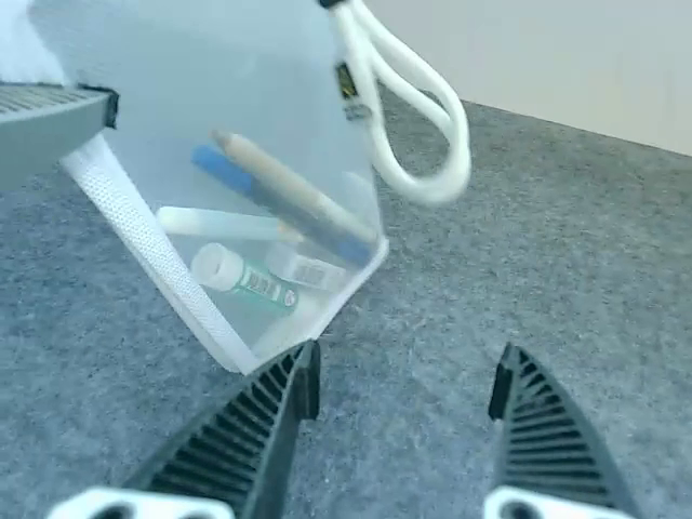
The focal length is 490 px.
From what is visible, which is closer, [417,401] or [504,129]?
[417,401]

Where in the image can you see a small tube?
[244,276]

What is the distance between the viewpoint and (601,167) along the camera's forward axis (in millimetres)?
403

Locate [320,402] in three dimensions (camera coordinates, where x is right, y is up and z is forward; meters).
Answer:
(-0.020, -0.075, 0.257)

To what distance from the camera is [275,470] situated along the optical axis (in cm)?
9.4

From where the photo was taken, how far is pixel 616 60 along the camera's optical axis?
0.401 m

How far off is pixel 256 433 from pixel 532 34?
42.8cm

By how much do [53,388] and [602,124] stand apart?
46.0 centimetres

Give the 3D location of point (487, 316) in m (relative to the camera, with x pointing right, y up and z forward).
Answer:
(0.078, -0.034, 0.296)

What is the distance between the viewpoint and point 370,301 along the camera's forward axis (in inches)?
11.97

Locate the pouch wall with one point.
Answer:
[217, 163]

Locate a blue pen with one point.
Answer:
(276, 205)

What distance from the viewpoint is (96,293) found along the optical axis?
30.8 cm

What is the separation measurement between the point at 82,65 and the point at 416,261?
226 mm

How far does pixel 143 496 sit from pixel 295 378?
46mm

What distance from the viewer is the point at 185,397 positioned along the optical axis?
25.9 cm

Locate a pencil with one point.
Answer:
[291,186]

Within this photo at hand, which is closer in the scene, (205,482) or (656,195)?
(205,482)

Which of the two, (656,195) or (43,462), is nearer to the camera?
(43,462)

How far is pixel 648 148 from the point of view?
1.385 ft

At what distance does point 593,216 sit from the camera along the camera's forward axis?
0.360 meters
